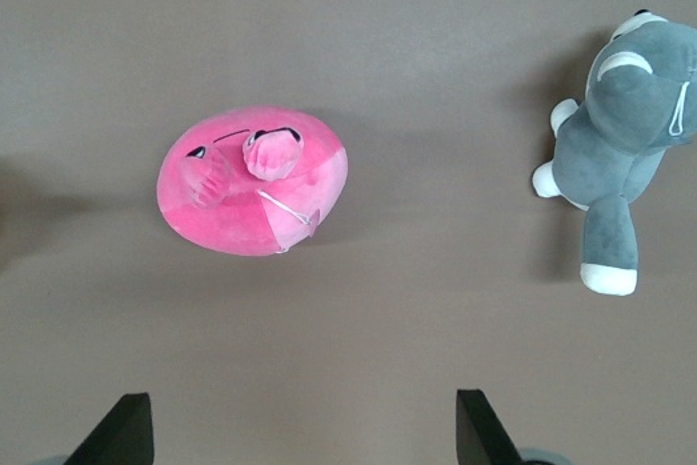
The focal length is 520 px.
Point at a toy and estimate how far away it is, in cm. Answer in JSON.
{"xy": [251, 180], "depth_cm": 44.4}
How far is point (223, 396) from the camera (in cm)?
65.2
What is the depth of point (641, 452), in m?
0.67
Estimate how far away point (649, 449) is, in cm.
67.3
